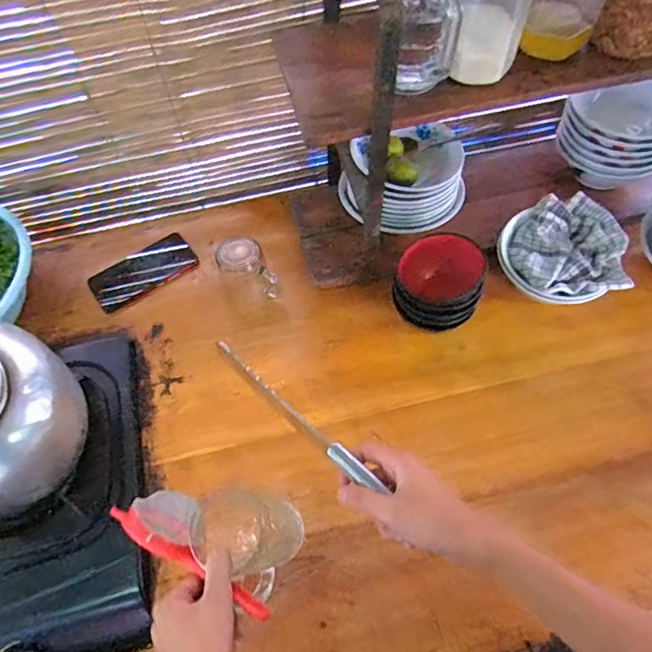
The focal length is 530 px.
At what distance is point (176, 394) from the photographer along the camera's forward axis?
0.722 m

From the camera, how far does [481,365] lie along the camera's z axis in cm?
71.7

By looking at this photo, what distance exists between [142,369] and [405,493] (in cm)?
43.1

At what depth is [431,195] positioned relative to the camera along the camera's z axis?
0.723 metres

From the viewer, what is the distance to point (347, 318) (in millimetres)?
763

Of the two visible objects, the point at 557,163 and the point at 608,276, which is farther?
the point at 557,163

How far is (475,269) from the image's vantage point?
64.6cm

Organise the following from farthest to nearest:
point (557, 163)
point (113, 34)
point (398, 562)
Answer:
point (557, 163)
point (113, 34)
point (398, 562)

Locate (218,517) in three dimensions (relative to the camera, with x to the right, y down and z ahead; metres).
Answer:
(-0.116, 0.207, 0.577)

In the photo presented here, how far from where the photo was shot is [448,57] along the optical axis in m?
0.506

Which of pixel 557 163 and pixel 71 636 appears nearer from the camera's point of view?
pixel 71 636

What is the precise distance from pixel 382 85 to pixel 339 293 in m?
0.321

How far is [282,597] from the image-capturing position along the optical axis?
58.4cm

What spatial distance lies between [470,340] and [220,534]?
1.316 feet

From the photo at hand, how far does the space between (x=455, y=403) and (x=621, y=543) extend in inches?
9.56

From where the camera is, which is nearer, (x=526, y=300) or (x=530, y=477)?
(x=530, y=477)

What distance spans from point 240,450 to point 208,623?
24.6cm

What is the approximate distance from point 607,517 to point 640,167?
0.468 metres

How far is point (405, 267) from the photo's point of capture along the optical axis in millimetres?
660

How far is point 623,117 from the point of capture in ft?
2.599

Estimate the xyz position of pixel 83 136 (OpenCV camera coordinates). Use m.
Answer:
(-0.365, -0.285, 0.804)

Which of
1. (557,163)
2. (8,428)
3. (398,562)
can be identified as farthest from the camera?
(557,163)

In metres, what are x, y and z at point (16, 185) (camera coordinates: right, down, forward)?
(-0.483, -0.219, 0.831)
